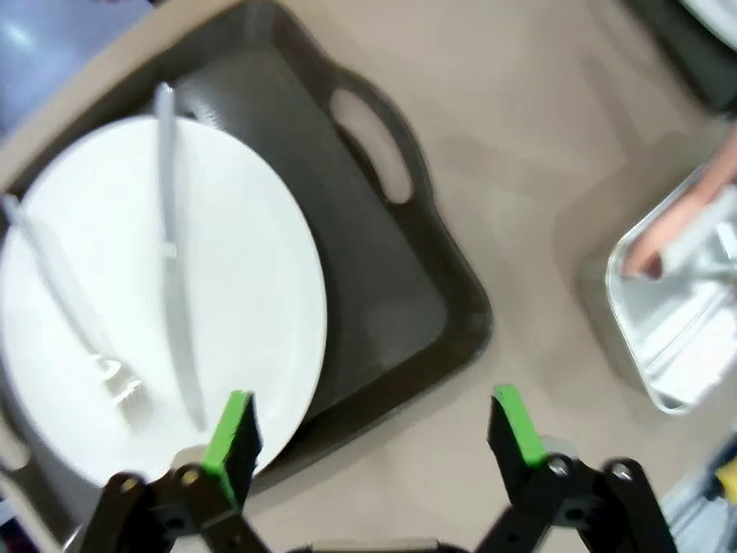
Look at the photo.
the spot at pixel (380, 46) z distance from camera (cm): 26
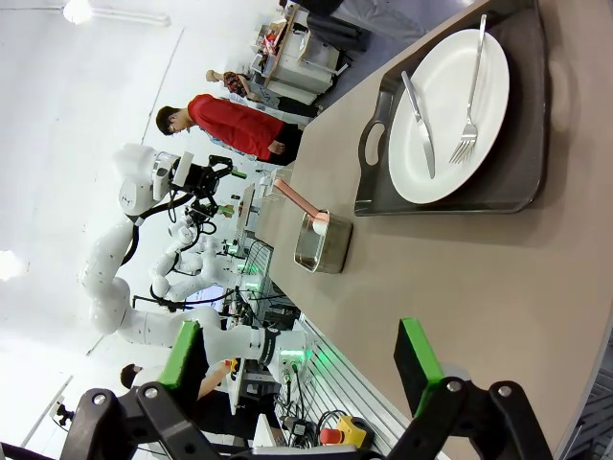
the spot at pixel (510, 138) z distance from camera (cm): 32
